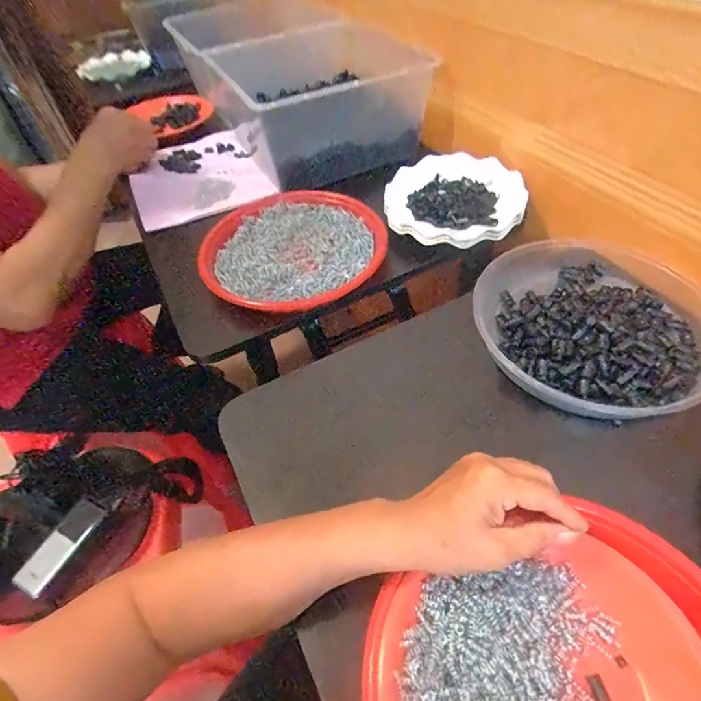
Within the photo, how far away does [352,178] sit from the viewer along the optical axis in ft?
2.377

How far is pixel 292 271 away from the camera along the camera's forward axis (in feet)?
1.894

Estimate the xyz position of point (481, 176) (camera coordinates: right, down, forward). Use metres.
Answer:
(0.192, -0.254, 0.649)

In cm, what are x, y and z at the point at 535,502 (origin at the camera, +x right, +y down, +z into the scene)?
(11.5, 9.4, 27.6)

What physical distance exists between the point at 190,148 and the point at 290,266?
468mm

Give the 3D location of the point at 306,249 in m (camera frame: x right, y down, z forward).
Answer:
(-0.061, -0.138, 0.608)

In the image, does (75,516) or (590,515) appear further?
(75,516)

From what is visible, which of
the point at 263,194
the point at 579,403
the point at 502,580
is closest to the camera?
the point at 502,580

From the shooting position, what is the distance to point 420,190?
0.645 m

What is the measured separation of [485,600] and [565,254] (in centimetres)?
40.9

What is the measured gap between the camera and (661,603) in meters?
0.292

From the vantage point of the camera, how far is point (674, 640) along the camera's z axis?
0.281m

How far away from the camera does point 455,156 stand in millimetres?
669

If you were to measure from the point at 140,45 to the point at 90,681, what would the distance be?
1.357m

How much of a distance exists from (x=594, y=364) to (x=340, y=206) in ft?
1.367

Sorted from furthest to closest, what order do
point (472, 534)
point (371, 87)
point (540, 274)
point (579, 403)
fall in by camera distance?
point (371, 87) → point (540, 274) → point (579, 403) → point (472, 534)

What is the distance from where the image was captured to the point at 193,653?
284 mm

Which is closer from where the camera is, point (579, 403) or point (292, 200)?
point (579, 403)

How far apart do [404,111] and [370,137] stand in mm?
62

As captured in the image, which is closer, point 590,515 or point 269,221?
point 590,515

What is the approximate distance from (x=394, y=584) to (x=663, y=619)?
6.83 inches

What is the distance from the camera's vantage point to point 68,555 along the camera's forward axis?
23.66 inches

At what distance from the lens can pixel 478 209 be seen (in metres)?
0.606
